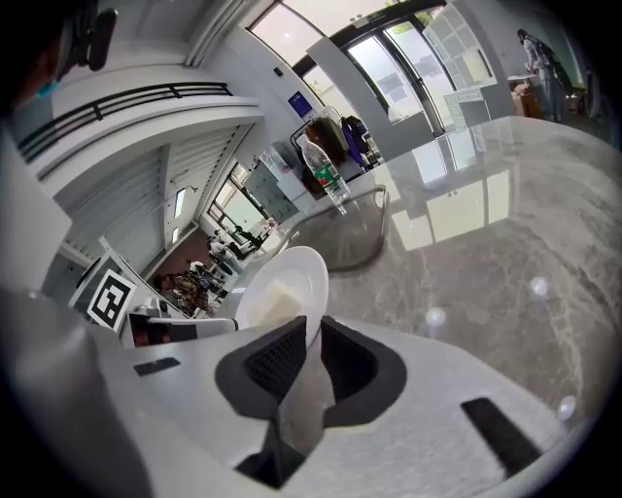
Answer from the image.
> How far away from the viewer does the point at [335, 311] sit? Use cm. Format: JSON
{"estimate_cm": 18.2}
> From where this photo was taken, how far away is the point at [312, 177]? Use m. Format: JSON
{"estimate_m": 2.780}
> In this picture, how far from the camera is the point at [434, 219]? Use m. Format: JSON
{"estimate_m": 0.177}
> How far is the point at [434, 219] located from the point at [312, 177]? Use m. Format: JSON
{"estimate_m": 2.904}
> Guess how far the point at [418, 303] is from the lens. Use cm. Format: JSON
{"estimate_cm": 12.4}
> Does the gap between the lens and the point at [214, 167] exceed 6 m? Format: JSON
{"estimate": false}
